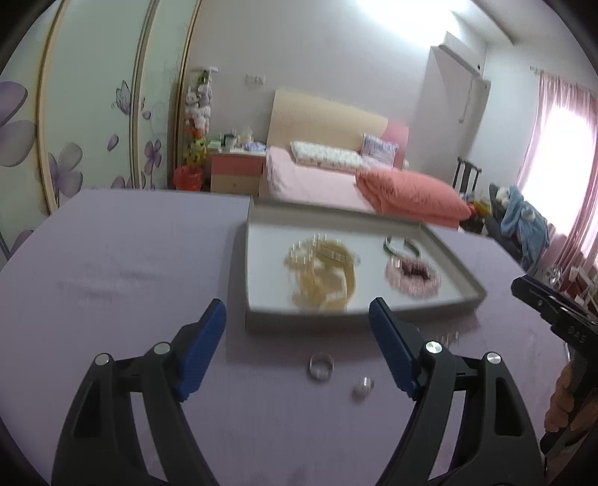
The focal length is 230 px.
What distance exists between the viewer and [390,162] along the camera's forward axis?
210.8 centimetres

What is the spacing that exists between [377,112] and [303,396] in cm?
249.2

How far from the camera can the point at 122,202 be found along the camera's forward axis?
0.314 m

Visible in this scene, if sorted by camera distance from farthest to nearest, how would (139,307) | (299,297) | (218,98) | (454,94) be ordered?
(454,94), (218,98), (299,297), (139,307)

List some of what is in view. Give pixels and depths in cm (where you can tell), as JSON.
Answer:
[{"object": "silver cuff", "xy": [402, 245], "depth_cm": 37.2}, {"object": "pink bead bracelet", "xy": [413, 277]}, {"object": "purple table cloth", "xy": [131, 280], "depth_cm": 19.5}, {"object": "cream watch", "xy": [325, 284], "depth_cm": 24.2}, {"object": "pearl bracelet", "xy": [303, 254]}, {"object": "grey tray", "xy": [329, 318], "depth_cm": 18.3}]

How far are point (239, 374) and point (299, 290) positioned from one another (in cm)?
11.4

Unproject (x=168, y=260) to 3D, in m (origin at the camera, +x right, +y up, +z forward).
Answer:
(-0.150, -0.019, 0.235)

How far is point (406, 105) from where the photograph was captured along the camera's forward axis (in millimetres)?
1963

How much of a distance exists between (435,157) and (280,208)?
286.4 cm

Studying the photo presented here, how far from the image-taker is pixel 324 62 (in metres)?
1.637

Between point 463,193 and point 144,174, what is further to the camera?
point 463,193

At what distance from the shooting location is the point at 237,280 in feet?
0.777

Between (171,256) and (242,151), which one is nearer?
(171,256)

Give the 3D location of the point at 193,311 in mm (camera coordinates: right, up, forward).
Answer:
(-97, -62, 190)

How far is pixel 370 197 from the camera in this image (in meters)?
1.405

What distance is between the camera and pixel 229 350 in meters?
0.167

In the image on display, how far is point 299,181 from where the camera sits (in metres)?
1.432

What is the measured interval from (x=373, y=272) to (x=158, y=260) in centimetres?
27.1
